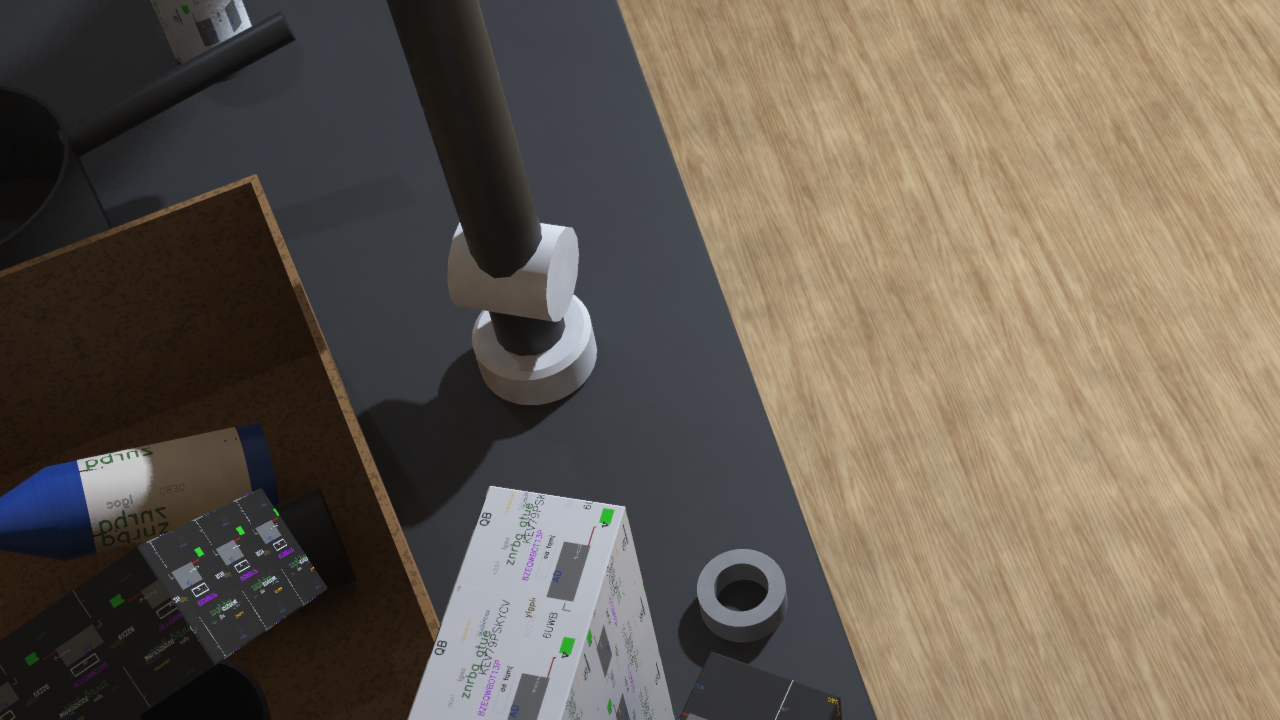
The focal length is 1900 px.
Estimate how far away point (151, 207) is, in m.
1.369
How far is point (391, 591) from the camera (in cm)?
114.7
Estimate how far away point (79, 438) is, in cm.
123.8
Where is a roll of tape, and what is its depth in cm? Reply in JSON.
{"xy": [734, 571], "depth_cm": 111.7}
